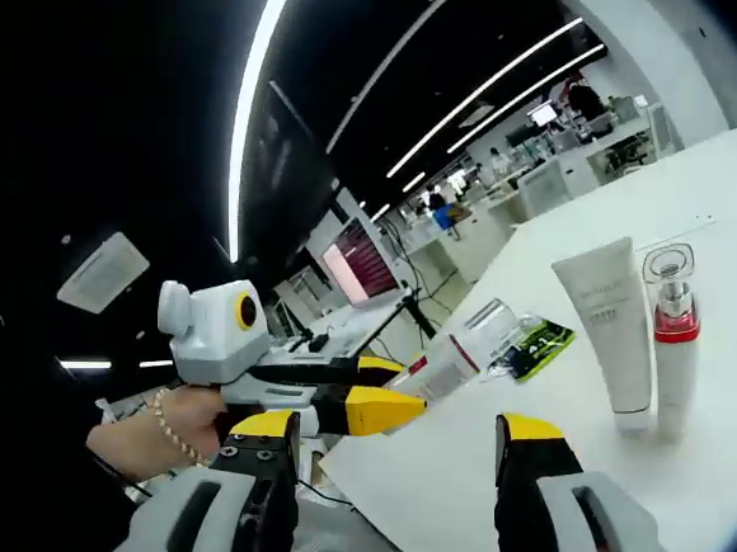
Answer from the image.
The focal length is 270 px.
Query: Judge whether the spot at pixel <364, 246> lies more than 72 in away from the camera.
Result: no
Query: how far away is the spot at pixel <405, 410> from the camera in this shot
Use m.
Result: 0.144 m
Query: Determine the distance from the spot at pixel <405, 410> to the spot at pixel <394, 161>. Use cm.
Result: 558.8 cm
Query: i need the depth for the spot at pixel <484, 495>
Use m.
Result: 0.190 m
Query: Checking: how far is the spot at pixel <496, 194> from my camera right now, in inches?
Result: 103.9 in
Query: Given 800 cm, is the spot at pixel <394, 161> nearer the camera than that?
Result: yes
